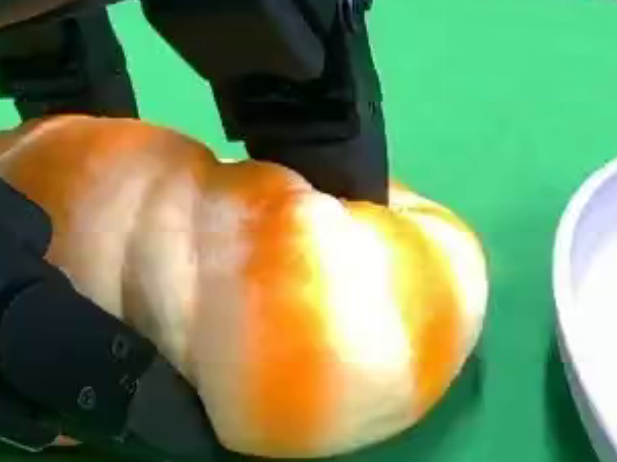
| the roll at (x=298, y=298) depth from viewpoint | 12.4 centimeters |
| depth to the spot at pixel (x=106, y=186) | 12.2 centimeters |
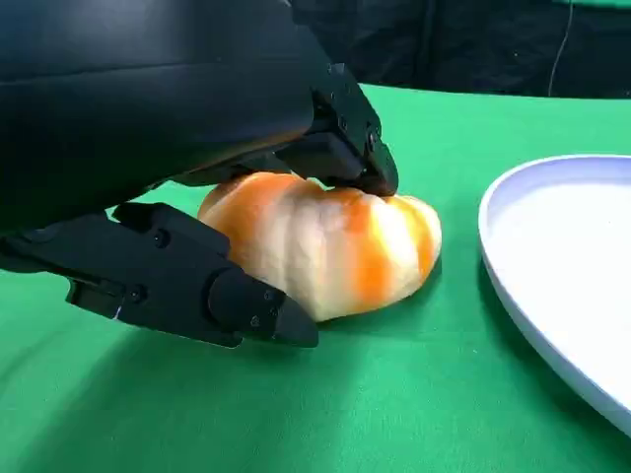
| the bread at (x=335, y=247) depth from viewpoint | 13.1 centimeters |
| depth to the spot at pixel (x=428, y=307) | 15.6 centimeters |
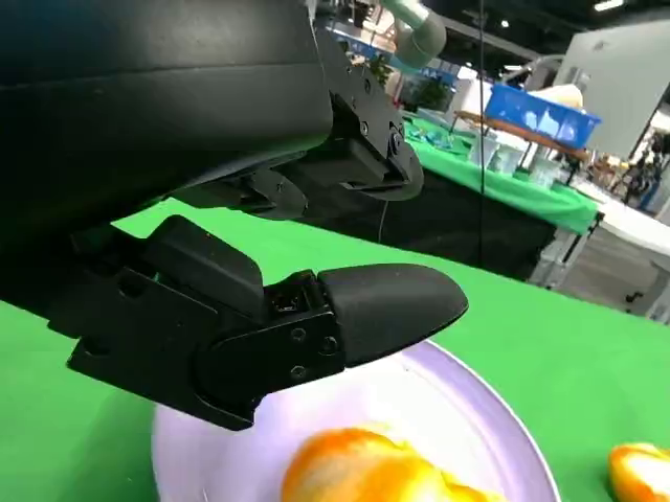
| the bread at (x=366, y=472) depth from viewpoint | 13.7 centimeters |
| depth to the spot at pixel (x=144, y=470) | 17.0 centimeters |
